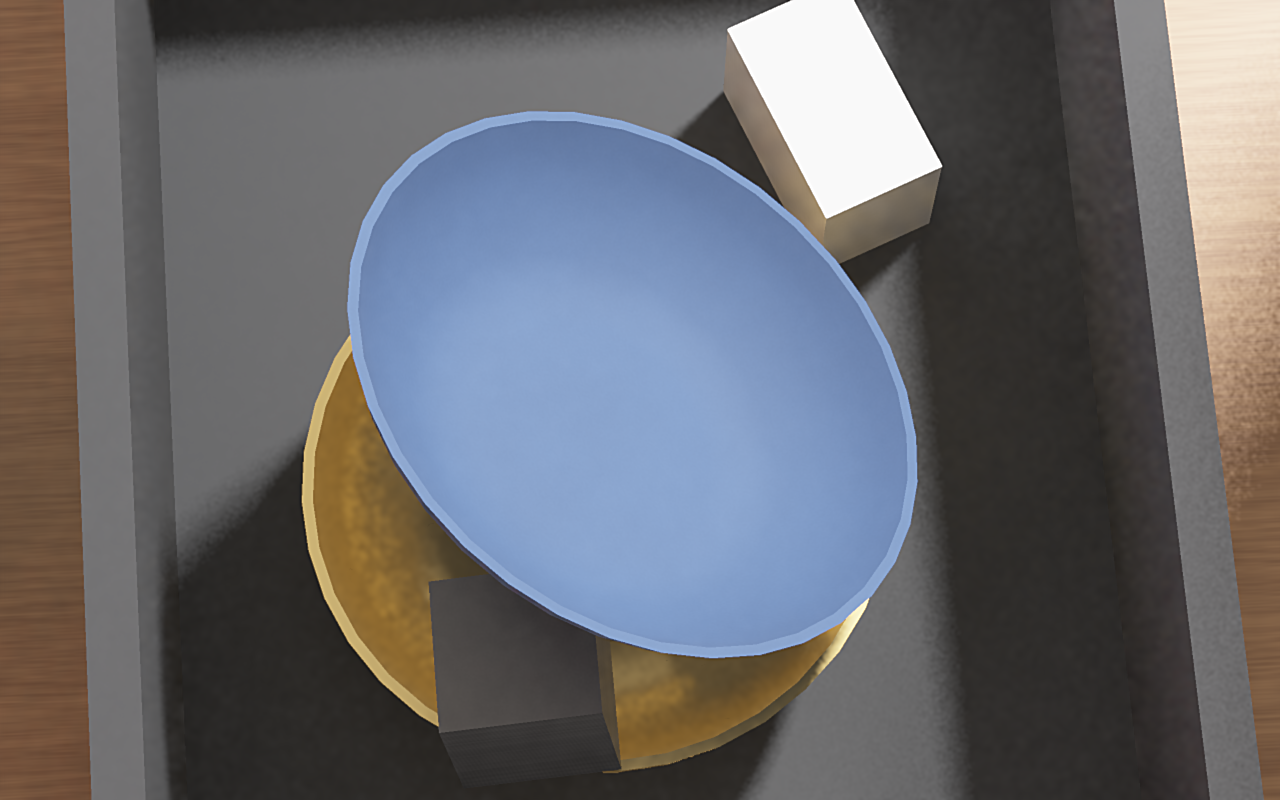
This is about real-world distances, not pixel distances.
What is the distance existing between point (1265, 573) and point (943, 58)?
0.18 metres

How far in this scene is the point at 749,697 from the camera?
3.688ft

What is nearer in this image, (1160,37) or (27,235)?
(1160,37)

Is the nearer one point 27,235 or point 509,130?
point 509,130

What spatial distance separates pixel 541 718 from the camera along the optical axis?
104.6 cm

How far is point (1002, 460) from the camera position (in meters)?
1.18

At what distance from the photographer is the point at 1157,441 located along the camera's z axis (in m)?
1.07

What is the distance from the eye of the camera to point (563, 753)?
1.07 meters

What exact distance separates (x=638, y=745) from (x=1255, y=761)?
18.2 cm

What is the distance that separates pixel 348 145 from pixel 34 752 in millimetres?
205

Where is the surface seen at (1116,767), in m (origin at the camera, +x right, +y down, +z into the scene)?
(0.137, 0.106, 1.150)

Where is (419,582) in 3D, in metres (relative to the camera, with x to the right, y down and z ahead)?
(-0.063, 0.053, 1.152)

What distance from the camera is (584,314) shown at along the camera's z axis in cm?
110.4

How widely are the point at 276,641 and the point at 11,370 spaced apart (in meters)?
0.12

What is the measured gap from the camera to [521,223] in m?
1.10

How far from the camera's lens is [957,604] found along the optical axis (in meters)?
1.16

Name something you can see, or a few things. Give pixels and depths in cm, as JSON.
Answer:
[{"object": "bowl", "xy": [631, 385], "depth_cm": 109.8}]
